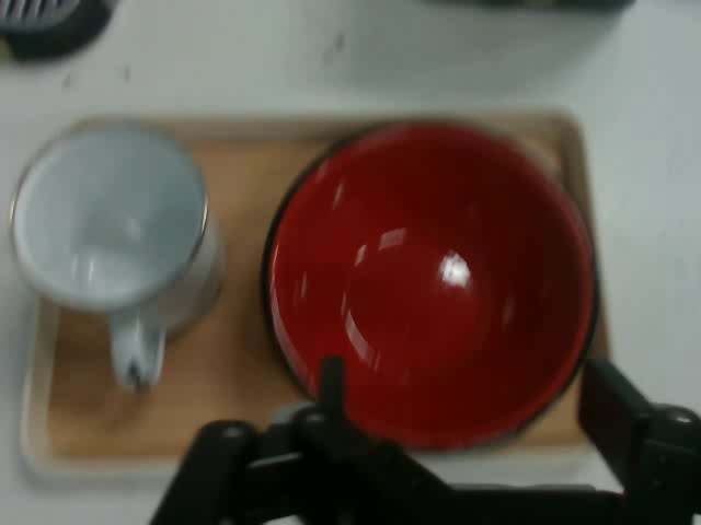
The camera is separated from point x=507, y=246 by 34 cm.
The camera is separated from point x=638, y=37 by 42 cm.
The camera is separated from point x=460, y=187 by 34 cm.
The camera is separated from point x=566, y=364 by 31 cm.
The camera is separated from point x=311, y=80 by 41 cm.
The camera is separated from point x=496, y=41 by 42 cm.
